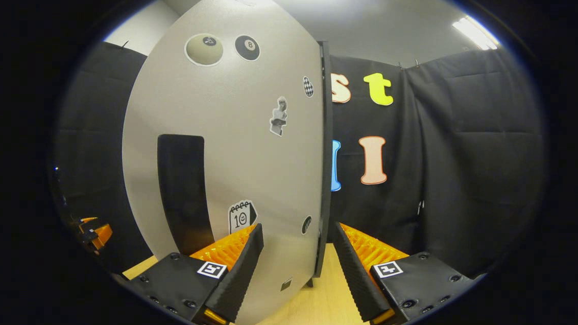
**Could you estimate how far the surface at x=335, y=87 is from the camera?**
approx. 895 millimeters

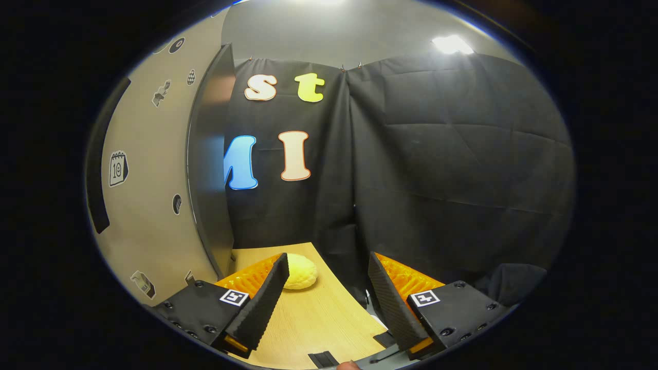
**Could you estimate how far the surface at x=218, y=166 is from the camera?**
approx. 502 millimeters

